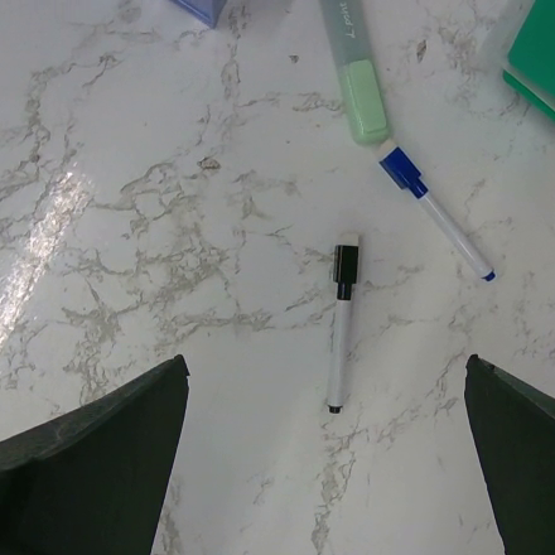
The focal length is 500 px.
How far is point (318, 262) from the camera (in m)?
0.307
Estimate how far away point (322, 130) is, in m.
0.302
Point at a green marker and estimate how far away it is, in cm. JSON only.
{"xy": [346, 24], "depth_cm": 29.1}
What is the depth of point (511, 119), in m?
0.322
